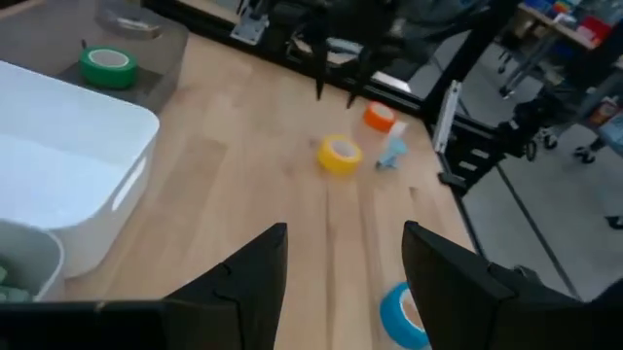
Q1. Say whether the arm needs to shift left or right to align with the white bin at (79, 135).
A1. left

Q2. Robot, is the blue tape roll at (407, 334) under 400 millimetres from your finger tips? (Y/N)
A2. Y

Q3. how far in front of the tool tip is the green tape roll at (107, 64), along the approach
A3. 31.1 centimetres

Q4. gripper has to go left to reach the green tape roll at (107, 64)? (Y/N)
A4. Y

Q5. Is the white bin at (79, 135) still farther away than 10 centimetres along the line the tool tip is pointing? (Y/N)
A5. Y

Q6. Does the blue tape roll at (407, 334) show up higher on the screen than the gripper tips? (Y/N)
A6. N

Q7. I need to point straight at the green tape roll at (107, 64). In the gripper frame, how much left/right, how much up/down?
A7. left 26.5 centimetres, then up 5.6 centimetres

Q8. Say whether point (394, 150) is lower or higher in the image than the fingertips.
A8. higher

